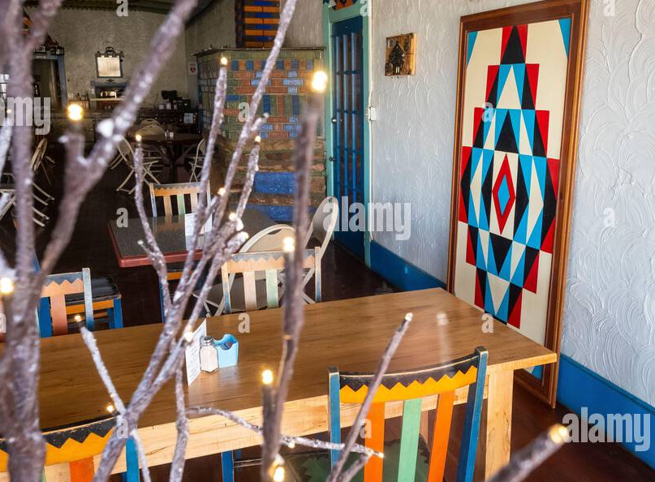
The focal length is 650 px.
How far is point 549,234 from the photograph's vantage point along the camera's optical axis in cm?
332

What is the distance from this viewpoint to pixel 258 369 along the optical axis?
2035 mm

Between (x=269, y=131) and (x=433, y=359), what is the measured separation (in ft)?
16.2

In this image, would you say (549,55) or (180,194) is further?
(180,194)

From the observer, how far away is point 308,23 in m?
6.94

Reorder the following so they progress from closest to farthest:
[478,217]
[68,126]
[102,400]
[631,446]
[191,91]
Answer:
[68,126] < [102,400] < [631,446] < [478,217] < [191,91]

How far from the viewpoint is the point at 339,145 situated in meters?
6.58

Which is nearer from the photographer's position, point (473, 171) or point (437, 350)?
point (437, 350)

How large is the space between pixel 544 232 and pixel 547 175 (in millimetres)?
299

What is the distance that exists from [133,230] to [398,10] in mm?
2639

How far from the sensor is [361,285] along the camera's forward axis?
214 inches

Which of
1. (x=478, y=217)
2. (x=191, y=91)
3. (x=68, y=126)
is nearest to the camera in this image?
(x=68, y=126)

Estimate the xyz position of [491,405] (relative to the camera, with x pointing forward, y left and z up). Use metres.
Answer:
(2.09, -0.54, -0.54)

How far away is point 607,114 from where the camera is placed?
2917 mm

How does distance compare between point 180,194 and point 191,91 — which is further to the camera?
point 191,91

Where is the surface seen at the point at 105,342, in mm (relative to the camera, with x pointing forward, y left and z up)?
(2242, 752, -349)

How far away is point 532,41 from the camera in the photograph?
3349 mm

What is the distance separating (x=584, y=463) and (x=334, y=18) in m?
4.78

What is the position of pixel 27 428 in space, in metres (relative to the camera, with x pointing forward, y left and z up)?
(0.47, 0.21, -0.13)

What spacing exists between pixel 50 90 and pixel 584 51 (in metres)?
17.1

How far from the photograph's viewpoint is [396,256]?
535 centimetres

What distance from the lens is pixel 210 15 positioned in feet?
45.4

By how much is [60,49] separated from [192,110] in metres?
4.04
